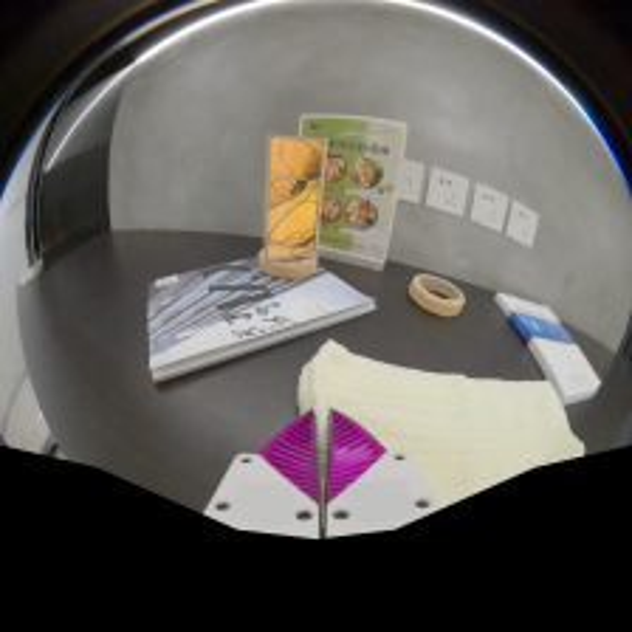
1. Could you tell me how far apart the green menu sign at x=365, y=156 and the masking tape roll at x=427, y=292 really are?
274 millimeters
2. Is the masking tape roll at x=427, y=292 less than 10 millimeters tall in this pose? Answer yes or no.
no
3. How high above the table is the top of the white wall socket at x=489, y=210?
226 millimeters
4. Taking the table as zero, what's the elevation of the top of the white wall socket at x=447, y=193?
226 millimeters
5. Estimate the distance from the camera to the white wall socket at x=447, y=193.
414 millimeters
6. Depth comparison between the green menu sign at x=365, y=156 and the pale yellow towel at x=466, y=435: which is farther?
the green menu sign
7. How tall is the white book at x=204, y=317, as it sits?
16 millimeters
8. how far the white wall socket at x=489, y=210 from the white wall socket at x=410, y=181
189 millimeters
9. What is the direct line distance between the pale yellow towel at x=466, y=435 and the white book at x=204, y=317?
321 millimeters
